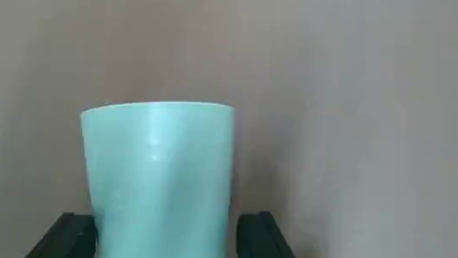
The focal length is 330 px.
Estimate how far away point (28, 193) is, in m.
0.212
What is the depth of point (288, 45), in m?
0.202
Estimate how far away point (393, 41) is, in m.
0.191
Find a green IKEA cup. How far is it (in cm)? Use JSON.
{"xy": [159, 156], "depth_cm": 13.3}
